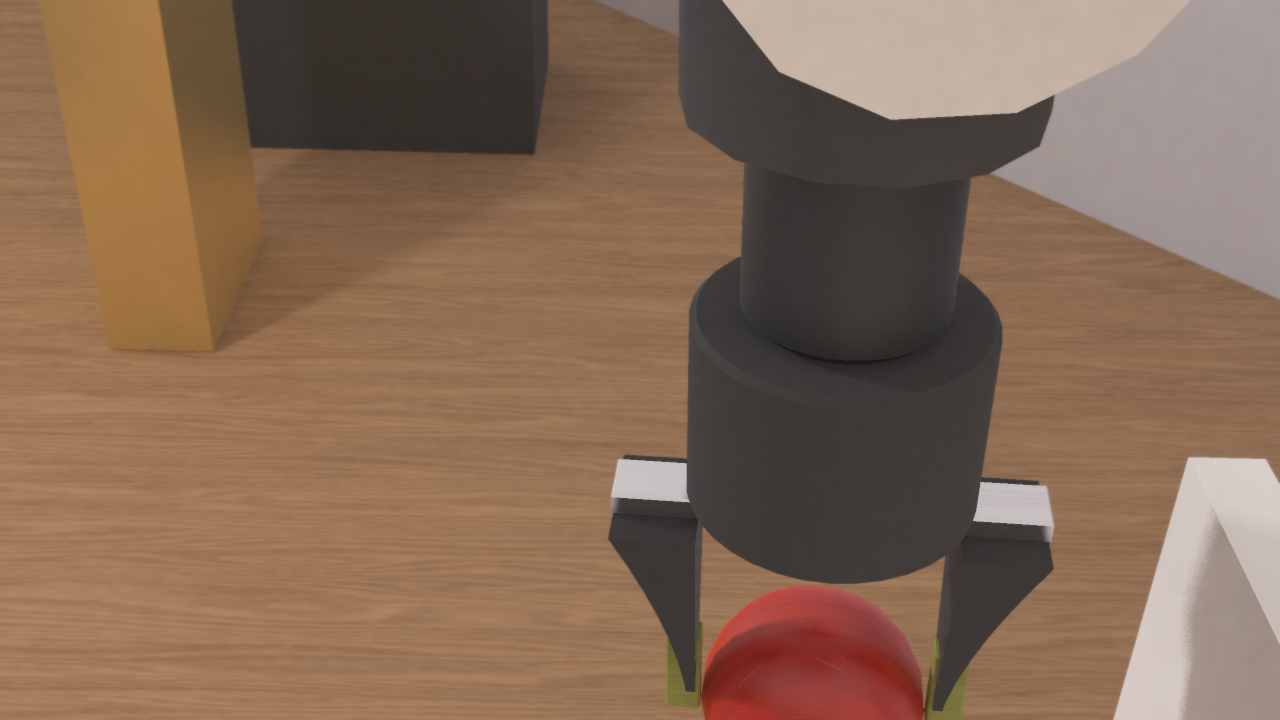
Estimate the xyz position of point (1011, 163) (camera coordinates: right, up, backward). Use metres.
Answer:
(0.772, 0.408, -3.133)

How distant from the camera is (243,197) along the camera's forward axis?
2.71 m

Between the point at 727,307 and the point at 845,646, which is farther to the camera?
the point at 845,646

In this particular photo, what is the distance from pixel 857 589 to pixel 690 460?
5.865 ft

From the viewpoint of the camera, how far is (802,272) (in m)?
0.31

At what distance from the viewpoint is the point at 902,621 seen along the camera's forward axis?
204.4 centimetres

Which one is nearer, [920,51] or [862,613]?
[920,51]

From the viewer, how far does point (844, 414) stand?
1.028 ft

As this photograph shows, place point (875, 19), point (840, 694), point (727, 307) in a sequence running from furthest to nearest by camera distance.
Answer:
point (840, 694), point (727, 307), point (875, 19)

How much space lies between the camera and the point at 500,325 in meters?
2.64

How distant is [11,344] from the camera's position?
255.0cm

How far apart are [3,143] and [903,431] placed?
3.22 m

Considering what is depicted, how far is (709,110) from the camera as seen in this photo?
29.3 centimetres

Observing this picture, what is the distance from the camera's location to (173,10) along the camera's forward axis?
2.27 m

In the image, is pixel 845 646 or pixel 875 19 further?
pixel 845 646

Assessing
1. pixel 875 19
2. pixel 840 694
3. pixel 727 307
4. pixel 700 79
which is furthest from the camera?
pixel 840 694

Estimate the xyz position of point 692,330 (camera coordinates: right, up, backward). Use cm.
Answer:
(1.2, 0.7, -33.7)

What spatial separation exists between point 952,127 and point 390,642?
1802 mm

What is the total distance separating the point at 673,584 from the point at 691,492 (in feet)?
0.10

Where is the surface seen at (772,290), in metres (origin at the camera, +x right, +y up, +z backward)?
(0.028, 0.015, -0.319)

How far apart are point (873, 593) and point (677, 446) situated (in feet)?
1.39

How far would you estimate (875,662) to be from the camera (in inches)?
15.52
